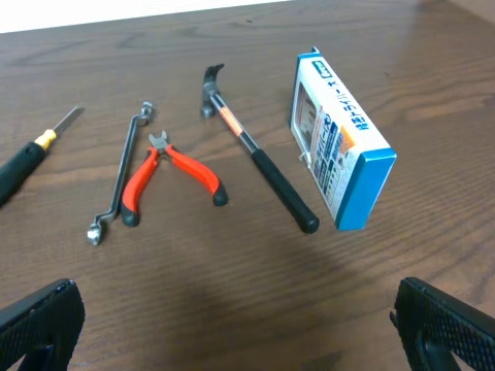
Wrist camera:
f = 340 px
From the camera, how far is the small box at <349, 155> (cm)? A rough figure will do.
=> About 22cm.
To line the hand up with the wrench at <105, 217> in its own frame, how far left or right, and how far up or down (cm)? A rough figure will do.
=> Left 10cm, down 6cm.
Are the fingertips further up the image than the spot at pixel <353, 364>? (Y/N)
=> Y.
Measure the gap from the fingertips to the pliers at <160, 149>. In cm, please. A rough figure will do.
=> About 23cm.
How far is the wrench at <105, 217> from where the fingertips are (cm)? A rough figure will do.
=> About 19cm.
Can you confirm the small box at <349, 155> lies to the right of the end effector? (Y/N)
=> Y.
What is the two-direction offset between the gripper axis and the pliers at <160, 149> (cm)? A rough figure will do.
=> Left 7cm, down 3cm.
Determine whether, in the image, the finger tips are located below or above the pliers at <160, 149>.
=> Below.
